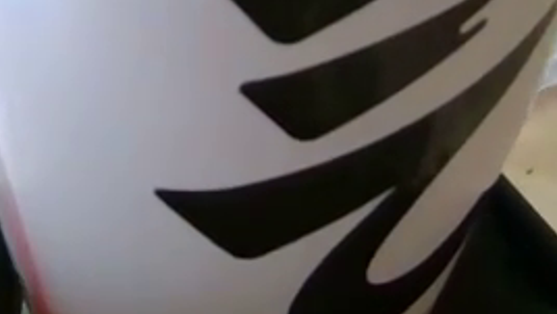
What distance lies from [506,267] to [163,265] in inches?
1.87

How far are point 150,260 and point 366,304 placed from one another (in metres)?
0.03

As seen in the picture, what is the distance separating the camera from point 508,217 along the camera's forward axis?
10.1 centimetres

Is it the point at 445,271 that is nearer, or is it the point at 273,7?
the point at 273,7

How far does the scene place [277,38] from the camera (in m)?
0.06

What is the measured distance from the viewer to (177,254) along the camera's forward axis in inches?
2.75

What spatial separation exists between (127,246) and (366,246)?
0.99 inches

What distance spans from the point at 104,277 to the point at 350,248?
2.6cm

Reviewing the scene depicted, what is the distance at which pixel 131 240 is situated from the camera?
0.226ft

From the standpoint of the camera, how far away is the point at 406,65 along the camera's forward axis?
2.52 inches

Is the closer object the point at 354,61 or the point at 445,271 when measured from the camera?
the point at 354,61

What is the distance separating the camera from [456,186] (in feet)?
0.25

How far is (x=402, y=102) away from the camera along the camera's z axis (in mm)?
66

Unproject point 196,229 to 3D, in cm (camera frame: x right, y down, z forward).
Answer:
(-0.8, 0.7, 6.8)

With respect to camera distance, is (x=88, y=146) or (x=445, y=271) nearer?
(x=88, y=146)

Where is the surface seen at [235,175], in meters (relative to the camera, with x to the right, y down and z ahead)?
(-0.004, 0.002, 0.065)

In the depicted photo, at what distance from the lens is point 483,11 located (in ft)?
0.21
